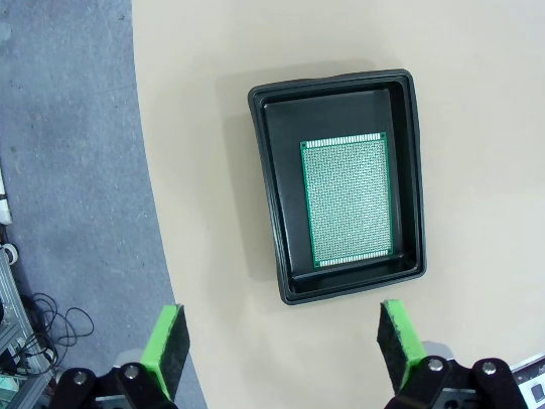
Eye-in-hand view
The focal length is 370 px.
**Quick one: depth of the spot at (31, 95)? Round it.**
It's 1.06 m away.

**what is distance of the spot at (413, 49) to the camera
Round it.**
The spot at (413, 49) sits about 0.30 m away.

**What is the distance between the camera and the spot at (22, 183)? Round it.**
Estimated at 1.14 m.

**How far away from the viewer does the spot at (106, 126) sit? Round it.**
The camera is 1.12 m from the spot at (106, 126).

**If you measured straight from the spot at (22, 183) to the spot at (333, 129) with a ruler, what would you get? Round it.**
That's roughly 1.29 m.

